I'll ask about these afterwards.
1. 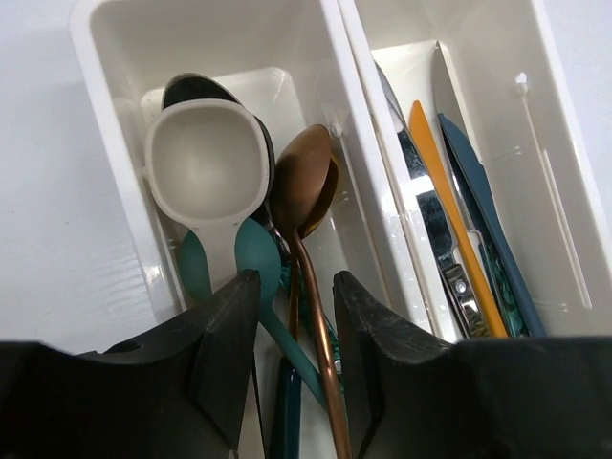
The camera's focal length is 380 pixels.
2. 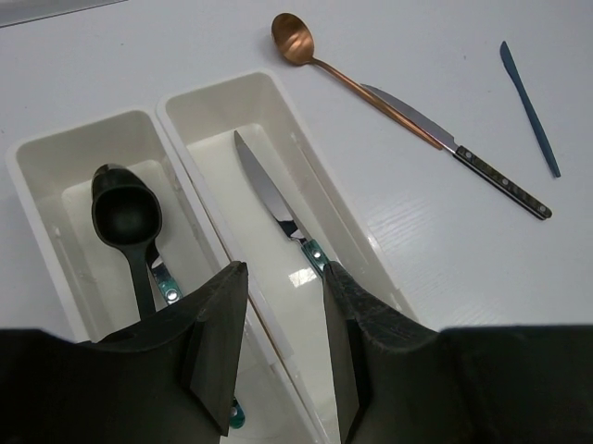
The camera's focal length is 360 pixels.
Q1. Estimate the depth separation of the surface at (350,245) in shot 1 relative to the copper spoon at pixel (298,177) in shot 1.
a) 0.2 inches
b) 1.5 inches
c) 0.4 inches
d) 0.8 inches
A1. b

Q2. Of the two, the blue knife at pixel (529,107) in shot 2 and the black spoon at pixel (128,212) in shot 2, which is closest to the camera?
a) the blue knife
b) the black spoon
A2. b

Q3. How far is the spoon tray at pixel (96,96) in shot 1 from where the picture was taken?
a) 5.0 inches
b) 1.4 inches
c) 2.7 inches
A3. a

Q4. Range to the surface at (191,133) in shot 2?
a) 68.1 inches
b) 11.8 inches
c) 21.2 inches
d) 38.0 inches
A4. b

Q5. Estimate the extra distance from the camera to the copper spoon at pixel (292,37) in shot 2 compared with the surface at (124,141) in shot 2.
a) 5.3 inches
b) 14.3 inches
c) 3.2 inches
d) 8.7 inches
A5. c

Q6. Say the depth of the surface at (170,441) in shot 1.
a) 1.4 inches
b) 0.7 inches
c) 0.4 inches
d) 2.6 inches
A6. d

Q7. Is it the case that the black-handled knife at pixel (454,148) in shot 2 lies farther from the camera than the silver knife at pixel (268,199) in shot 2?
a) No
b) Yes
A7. b

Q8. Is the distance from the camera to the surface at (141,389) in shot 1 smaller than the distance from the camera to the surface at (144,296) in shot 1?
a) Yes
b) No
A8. a

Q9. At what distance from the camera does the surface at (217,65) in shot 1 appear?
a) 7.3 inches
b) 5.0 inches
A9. a

